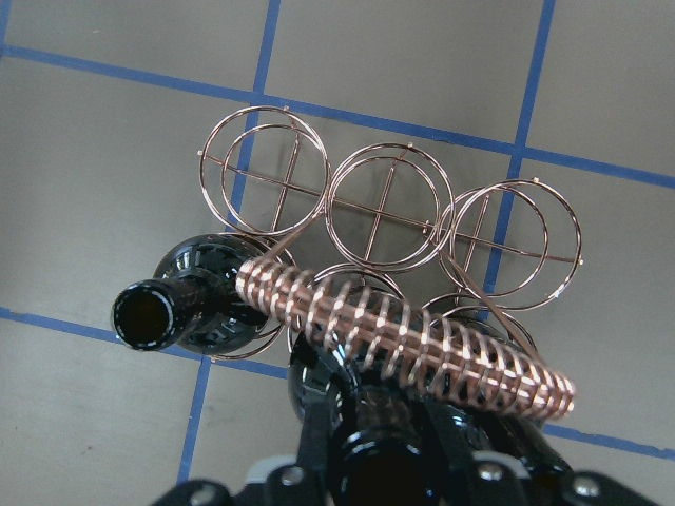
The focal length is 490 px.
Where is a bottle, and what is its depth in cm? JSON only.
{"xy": [191, 308], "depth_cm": 20.3}
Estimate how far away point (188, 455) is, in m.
0.456
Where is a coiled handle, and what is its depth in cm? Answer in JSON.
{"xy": [450, 363], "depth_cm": 12.1}
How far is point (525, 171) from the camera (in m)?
0.431
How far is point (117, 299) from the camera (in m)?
0.191
